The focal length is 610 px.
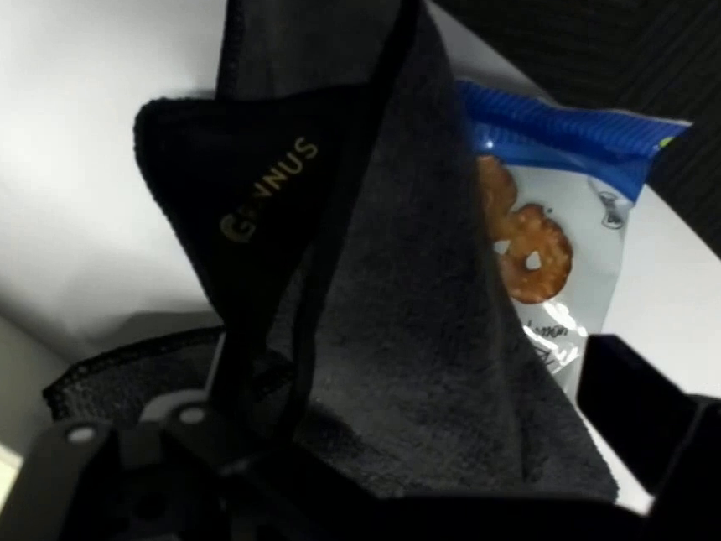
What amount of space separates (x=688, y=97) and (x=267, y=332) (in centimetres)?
107.0

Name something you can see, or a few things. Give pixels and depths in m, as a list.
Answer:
- cloth (418, 299): 0.159 m
- snack bag (565, 207): 0.221 m

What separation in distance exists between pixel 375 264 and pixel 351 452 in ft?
0.237

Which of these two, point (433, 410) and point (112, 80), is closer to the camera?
point (433, 410)

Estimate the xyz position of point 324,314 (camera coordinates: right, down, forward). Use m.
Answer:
(-0.009, 0.011, 0.156)

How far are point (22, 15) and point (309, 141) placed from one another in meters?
0.097

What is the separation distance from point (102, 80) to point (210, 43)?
37mm

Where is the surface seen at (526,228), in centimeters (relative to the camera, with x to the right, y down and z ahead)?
(5.7, -1.4, 22.1)

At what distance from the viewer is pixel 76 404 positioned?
17.1 cm

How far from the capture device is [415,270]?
0.158 metres

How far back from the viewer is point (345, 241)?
5.92 inches

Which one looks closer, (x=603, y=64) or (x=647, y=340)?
(x=647, y=340)

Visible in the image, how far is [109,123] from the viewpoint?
7.66 inches

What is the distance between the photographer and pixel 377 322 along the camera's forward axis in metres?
0.159

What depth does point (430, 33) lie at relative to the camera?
0.515ft

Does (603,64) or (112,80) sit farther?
(603,64)

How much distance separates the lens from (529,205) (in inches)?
8.62

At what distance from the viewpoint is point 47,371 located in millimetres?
197
